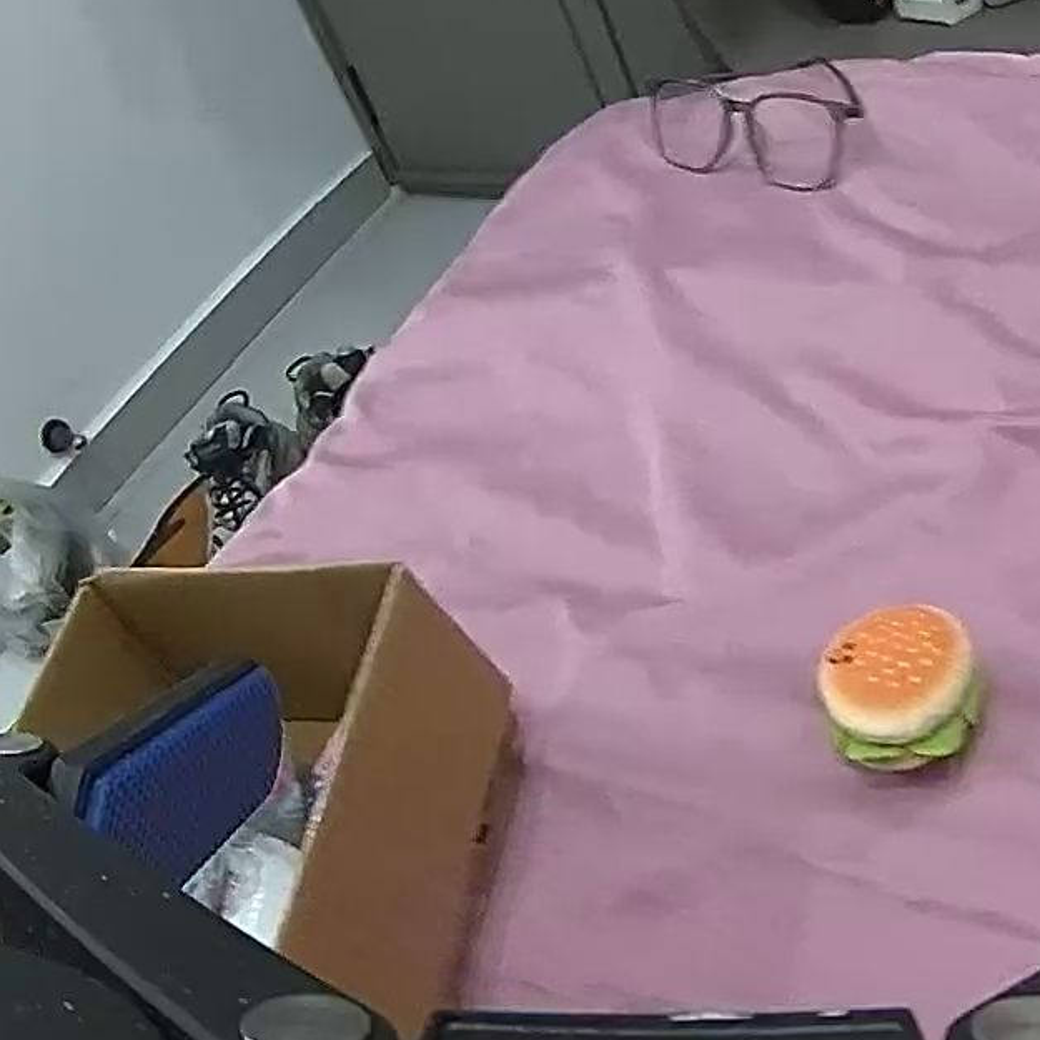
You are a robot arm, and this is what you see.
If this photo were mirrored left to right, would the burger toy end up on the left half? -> Yes.
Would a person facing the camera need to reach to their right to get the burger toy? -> No.
